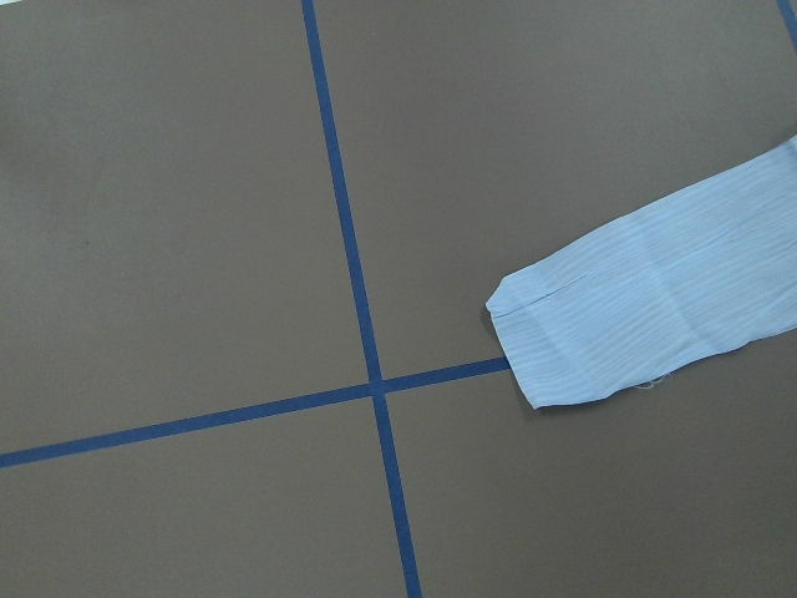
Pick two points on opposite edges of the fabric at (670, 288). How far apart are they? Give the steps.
Real span: about 12.2 cm
Edges: (635, 212), (702, 357)
Span in the image = sqrt((702 - 635)^2 + (357 - 212)^2) = 160 px
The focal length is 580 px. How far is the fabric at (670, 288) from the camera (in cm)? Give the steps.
Depth = focal length * real span / span in the image = 580 * 12.2 / 160 = 44.2 cm
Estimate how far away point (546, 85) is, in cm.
48.3
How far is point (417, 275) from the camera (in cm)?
45.5
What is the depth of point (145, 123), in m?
0.49
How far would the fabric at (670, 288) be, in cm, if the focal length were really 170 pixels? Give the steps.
Depth = focal length * real span / span in the image = 170 * 12.2 / 160 = 13.0 cm
